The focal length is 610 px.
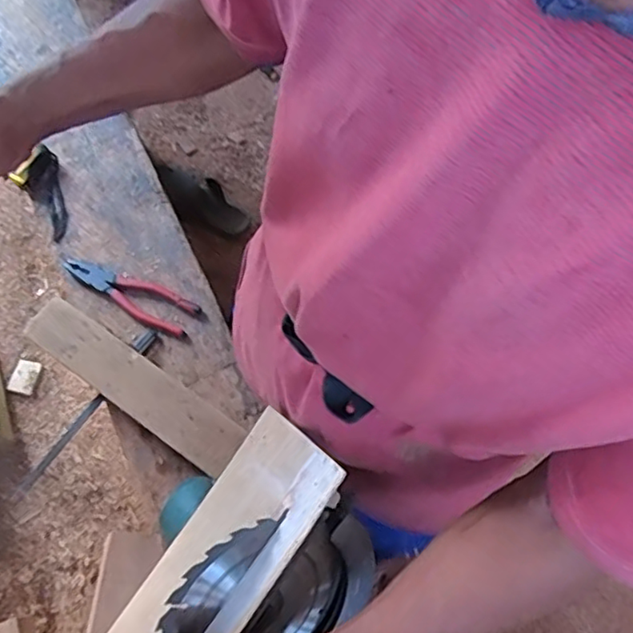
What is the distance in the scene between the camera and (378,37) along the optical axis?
0.835 ft

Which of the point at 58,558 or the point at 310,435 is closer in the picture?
the point at 310,435

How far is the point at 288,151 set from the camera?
36.1 centimetres

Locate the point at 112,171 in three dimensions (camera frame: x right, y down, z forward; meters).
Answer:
(-0.296, -0.210, 0.886)

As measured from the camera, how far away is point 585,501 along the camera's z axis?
34.3 cm

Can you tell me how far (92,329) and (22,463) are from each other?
26.0 cm

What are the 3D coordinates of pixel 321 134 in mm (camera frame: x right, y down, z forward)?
(3, -95, 320)

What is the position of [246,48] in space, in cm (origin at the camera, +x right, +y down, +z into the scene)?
(-5.0, -19.2, 43.6)

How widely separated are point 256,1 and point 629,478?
0.35m

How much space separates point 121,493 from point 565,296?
2.418 feet

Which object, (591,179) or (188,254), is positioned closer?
(591,179)

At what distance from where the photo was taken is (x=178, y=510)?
63.5cm

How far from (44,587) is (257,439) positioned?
1.454ft

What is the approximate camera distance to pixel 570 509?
35.7 cm

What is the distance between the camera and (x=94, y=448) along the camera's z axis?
0.86 metres

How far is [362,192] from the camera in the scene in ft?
1.07

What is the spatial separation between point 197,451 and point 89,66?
16.06 inches

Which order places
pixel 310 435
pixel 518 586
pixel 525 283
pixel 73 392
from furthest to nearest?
pixel 73 392
pixel 310 435
pixel 518 586
pixel 525 283

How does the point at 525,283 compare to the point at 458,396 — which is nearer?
the point at 525,283

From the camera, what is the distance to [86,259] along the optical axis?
826 millimetres

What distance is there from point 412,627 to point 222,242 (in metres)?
1.21

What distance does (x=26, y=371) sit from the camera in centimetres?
91.2

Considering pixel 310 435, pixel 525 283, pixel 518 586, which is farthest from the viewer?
pixel 310 435
